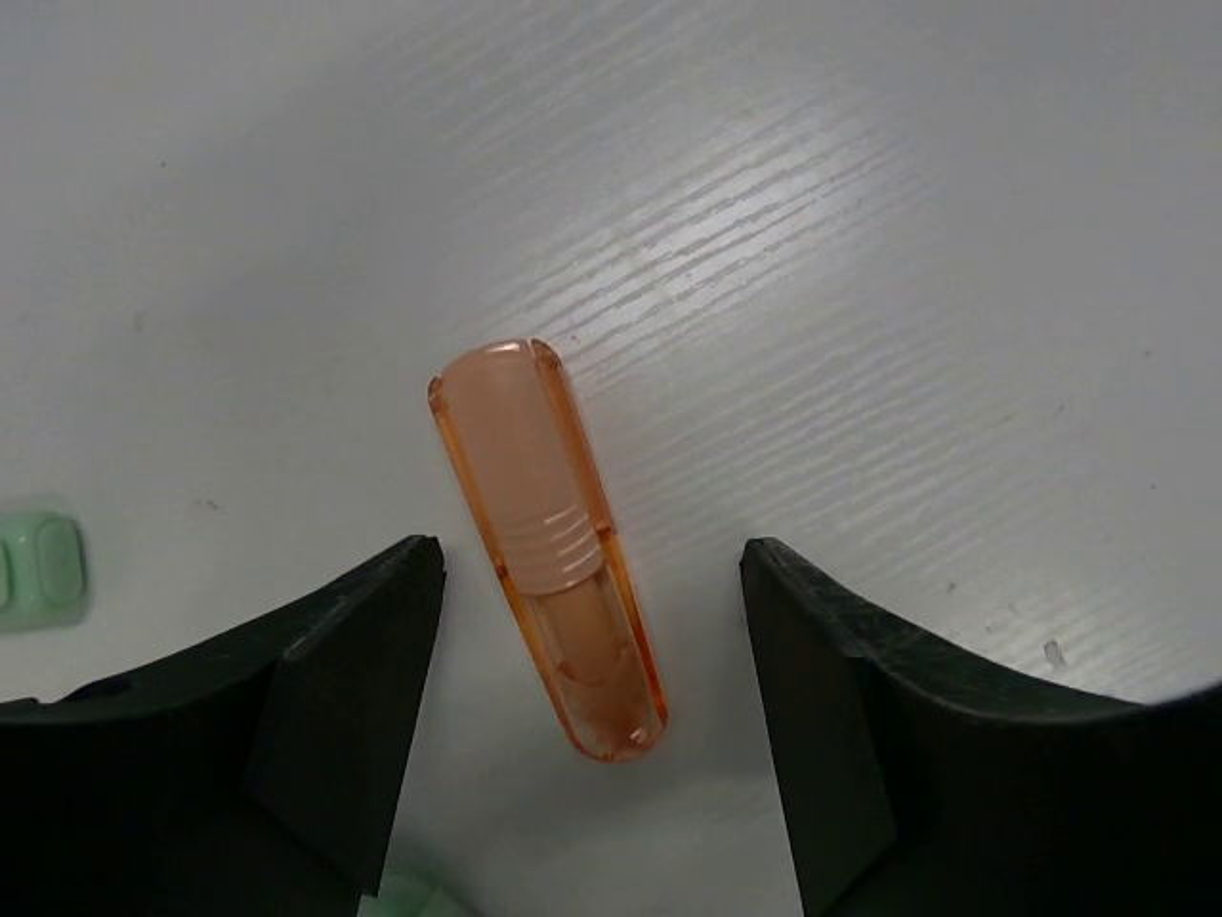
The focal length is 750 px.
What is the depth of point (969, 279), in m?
0.145
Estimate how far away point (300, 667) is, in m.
0.085
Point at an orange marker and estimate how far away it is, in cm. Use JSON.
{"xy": [503, 405], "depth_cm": 13.9}
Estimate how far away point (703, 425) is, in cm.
14.9
